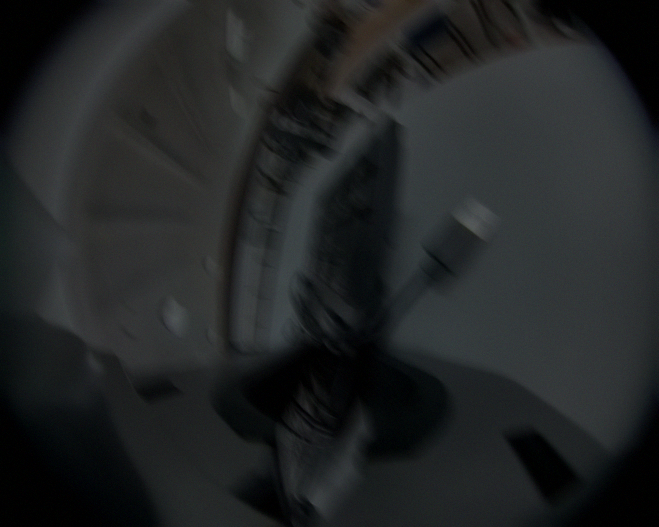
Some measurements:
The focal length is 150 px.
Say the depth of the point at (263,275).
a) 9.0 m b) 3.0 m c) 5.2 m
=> c
